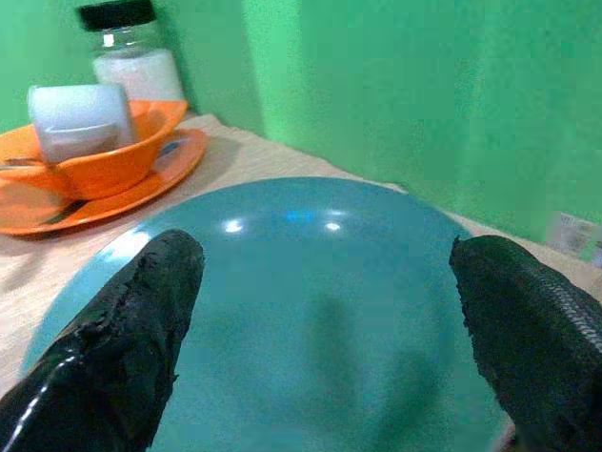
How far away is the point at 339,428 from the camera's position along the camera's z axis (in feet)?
0.51

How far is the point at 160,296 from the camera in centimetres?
7.5

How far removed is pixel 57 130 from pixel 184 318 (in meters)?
0.35

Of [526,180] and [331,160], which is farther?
[331,160]

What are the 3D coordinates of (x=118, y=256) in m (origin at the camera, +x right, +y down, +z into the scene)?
(-0.118, 0.020, 0.251)

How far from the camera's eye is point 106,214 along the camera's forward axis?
0.34 metres

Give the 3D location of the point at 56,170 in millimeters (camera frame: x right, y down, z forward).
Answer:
(-201, -46, 317)

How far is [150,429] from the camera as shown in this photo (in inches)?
2.69

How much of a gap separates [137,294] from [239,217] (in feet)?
0.71

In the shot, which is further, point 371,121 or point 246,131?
point 246,131

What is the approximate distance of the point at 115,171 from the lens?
0.35 metres

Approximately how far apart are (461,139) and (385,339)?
6.42 inches

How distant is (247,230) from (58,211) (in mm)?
223

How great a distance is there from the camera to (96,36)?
0.52m

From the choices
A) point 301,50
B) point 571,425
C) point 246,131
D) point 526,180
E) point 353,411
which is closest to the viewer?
point 571,425

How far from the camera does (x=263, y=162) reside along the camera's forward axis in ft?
1.37

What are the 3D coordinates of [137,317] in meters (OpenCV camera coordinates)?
(-0.029, 0.016, 0.068)

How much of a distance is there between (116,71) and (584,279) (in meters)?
0.57

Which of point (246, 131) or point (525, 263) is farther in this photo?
point (246, 131)

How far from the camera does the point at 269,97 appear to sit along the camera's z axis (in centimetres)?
43.2

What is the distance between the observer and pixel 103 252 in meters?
0.25

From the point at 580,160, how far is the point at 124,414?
10.39 inches

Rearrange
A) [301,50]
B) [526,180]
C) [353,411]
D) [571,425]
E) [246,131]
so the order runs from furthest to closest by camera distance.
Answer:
[246,131] > [301,50] > [526,180] > [353,411] > [571,425]
